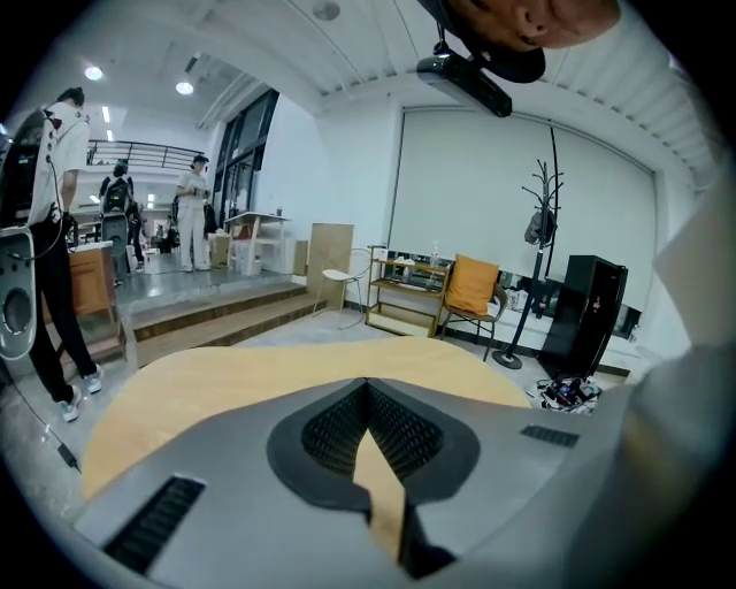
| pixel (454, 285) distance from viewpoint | 1384 mm |
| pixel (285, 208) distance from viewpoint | 2297 mm |
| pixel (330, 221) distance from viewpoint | 2013 mm |
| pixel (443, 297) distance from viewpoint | 1343 mm |
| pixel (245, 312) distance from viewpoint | 1396 mm |
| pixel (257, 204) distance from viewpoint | 2881 mm |
